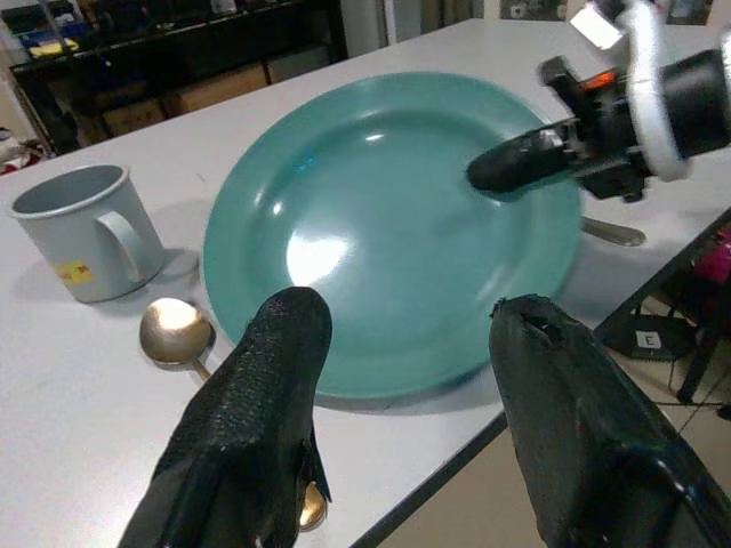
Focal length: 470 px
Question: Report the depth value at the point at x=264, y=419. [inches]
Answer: 2.4 in.

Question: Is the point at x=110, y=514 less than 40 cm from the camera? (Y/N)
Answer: Y.

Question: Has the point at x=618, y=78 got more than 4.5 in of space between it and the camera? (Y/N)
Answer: Y.

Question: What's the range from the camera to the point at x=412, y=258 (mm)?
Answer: 279 mm.

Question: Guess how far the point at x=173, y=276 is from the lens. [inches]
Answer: 13.8 in.

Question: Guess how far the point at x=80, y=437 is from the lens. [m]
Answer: 0.251 m.

